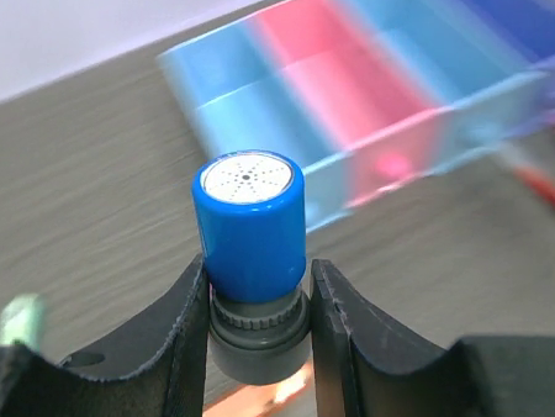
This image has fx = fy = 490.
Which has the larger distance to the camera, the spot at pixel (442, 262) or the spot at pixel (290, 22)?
The spot at pixel (290, 22)
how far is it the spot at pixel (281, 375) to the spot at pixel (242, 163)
About 63 mm
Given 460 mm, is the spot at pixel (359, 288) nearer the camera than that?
Yes
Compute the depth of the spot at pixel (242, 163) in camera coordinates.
About 124 mm
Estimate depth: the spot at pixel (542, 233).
About 351 mm
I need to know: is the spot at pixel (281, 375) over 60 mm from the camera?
Yes
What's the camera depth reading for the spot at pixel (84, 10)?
About 451 mm
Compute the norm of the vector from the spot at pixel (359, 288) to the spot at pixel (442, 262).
About 63 mm
